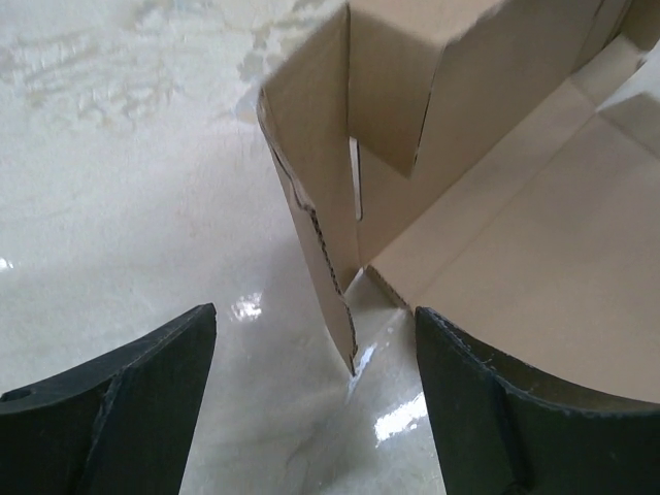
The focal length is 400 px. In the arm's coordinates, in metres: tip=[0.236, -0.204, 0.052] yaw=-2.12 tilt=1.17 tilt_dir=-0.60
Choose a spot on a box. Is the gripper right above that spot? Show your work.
Box: pixel (500, 206)
Where the gripper would land: (305, 332)
Gap right in the image ≈ 0.109 m
Gap up in the image ≈ 0.073 m
Image right, in the arm's axes = (cos(yaw), sin(yaw)) = (cos(-2.12), sin(-2.12)) = (-0.522, -0.853)
Image up, in the arm's axes = (-sin(yaw), cos(yaw)) = (0.853, -0.522)
Move = gap right * image right + gap up * image up = 0.109 * (-0.522, -0.853) + 0.073 * (0.853, -0.522) = (0.005, -0.131) m
New position = tip + move = (0.236, -0.204) + (0.005, -0.131) = (0.241, -0.335) m
Length of the move = sqrt(0.005^2 + (-0.131)^2) = 0.131 m
Lined up (within 0.02 m)? 0.131 >= 0.02, so no
